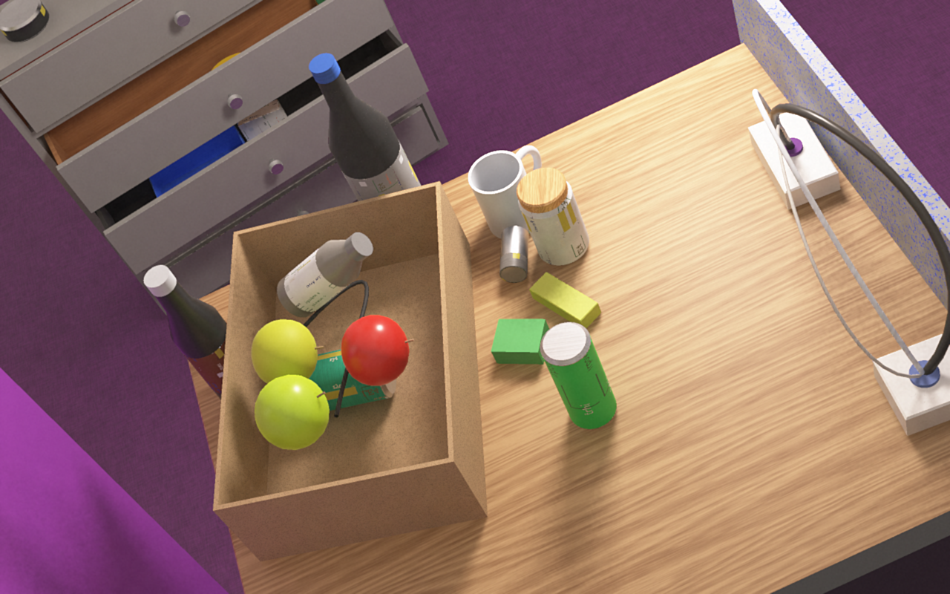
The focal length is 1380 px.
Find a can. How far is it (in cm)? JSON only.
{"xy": [578, 375], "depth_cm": 140.1}
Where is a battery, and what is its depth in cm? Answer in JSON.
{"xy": [513, 254], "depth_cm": 162.2}
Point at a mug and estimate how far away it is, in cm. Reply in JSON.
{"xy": [496, 178], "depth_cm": 168.4}
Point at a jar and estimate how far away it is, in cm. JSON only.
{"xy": [552, 216], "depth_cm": 155.7}
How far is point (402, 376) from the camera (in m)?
1.60
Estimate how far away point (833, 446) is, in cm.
139.1
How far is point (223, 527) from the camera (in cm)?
254.2
